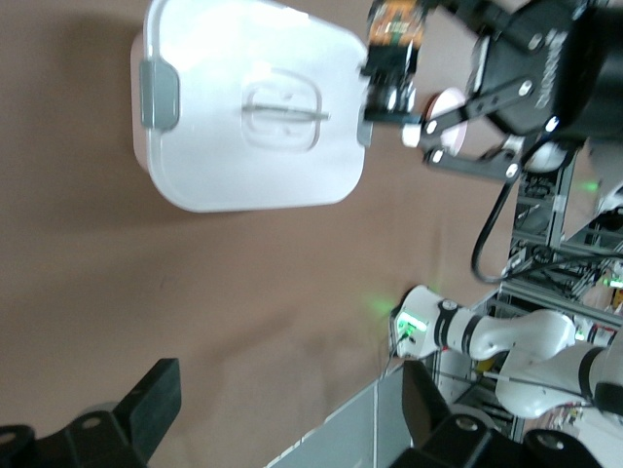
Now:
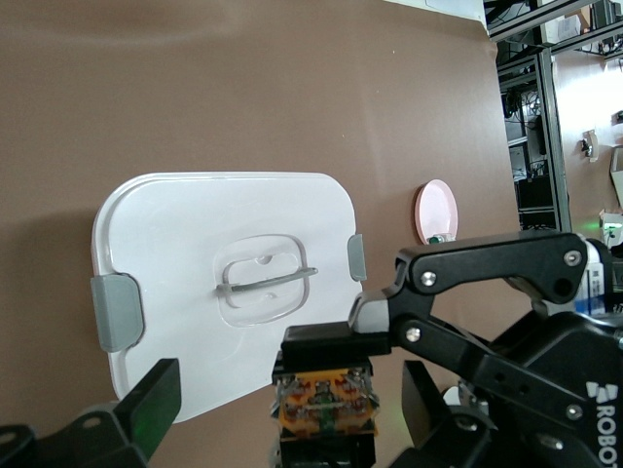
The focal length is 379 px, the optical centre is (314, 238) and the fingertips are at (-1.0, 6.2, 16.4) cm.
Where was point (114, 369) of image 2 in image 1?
[150, 149]
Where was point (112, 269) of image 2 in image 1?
[159, 57]
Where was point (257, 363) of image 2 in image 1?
[262, 186]
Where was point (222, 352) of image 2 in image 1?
[236, 164]
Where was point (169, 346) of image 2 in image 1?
[196, 141]
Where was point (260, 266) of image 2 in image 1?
[280, 100]
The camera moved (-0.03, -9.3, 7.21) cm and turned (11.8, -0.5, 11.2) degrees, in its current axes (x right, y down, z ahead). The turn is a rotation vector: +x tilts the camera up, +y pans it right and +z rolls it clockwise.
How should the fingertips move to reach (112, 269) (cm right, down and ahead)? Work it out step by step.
In image 1: (159, 57)
Lens distortion: small
Without the rotation = (159, 57) rotated by (-11.8, 0.5, -11.2) degrees = (150, 175)
Disparity in y = 175 - 269 = -94 px
Pixels from centre = 175 - 238 = -63 px
Depth = (focal length × move down - pixels from centre × move ahead) / disparity = (379 × (-9.3) - (-63) × 7.21) / (-94) = (-3524.7 - (-454.23)) / (-94) = -3070.47 / (-94) = 32.7 cm
Right of the camera ≈ -17.6 cm
Down from the camera ≈ 2.7 cm
Offset = (right, down, depth) - fingertips = (-17.6, 2.7, 32.7) - (-1.0, 6.2, 16.4) = (-16.6, -3.5, 16.3) cm
Between the fingers? no
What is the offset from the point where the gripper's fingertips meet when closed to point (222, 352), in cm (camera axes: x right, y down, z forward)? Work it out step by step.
In image 1: (236, 164)
Lens distortion: small
Without the rotation = (236, 164) rotated by (-11.8, 0.5, -11.2) degrees = (235, 258)
Disparity in y = 258 - 352 = -94 px
Pixels from centre = 258 - 238 = 20 px
Depth = (focal length × move down - pixels from centre × move ahead) / disparity = (379 × (-9.3) - 20 × 7.21) / (-94) = (-3524.7 - 144.2) / (-94) = -3668.9 / (-94) = 39.0 cm
Right of the camera = (x - centre x) × depth / focal length = (222 - 314) × 39.0 / 379 = -9.5 cm
Down from the camera = (y - centre y) × depth / focal length = (352 - 238) × 39.0 / 379 = 11.7 cm
Offset = (right, down, depth) - fingertips = (-9.5, 11.7, 39.0) - (-1.0, 6.2, 16.4) = (-8.5, 5.5, 22.6) cm
Between the fingers? no
